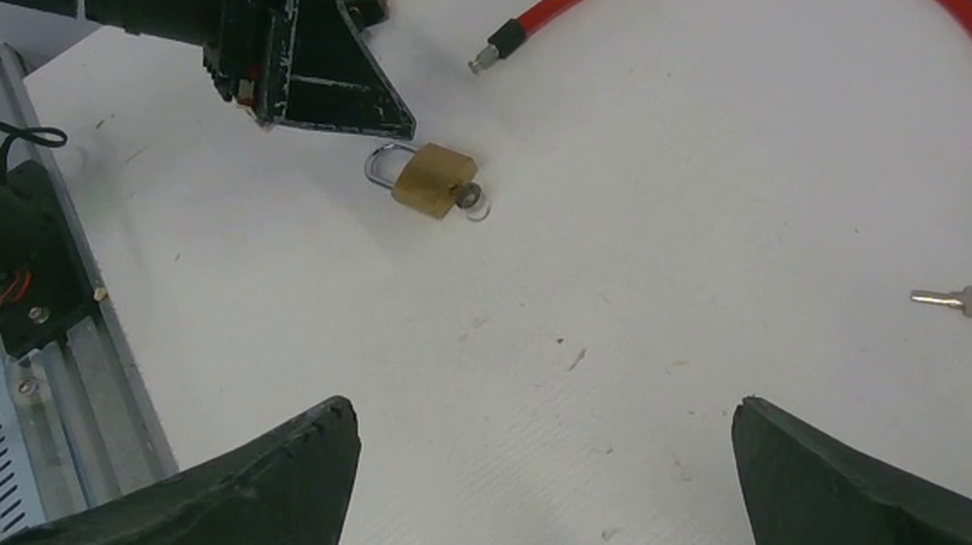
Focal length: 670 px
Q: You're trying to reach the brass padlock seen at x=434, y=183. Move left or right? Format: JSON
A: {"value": "left"}
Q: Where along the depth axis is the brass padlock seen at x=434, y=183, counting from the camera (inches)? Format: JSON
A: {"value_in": 17.4}
